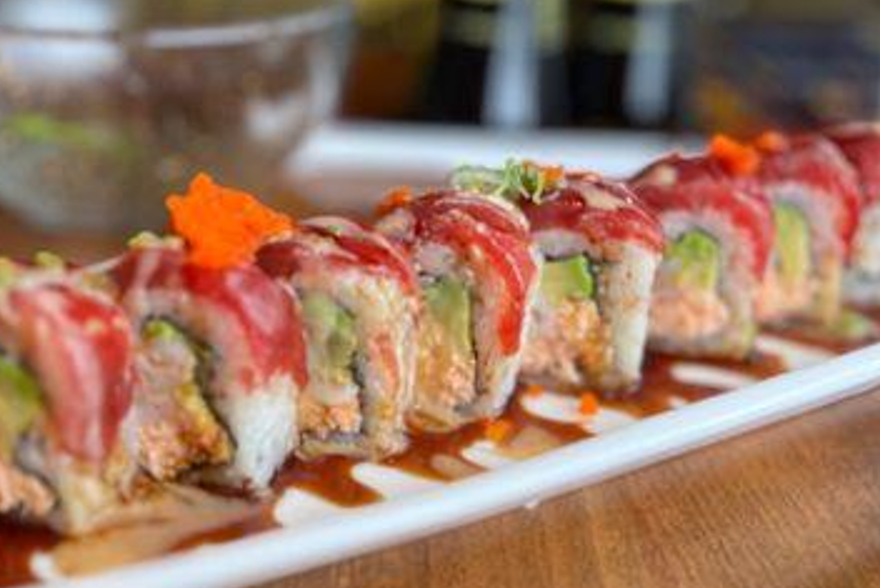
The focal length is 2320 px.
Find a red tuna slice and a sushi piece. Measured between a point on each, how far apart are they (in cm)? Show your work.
Red tuna slice: pixel (231, 299), depth ≈ 39.8 cm
Sushi piece: pixel (213, 344), depth ≈ 40.1 cm
Gap across the image ≈ 0.8 cm
Depth gap = 40.1 - 39.8 = 0.3 cm
Straight-line distance = √(gap across the image² + depth gap²) = √(0.8² + 0.3²) = 0.9 cm
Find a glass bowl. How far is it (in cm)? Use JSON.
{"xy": [111, 73], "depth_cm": 54.7}
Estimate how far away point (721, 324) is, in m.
0.478
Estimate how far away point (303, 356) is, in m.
0.414
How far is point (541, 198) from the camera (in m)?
0.453
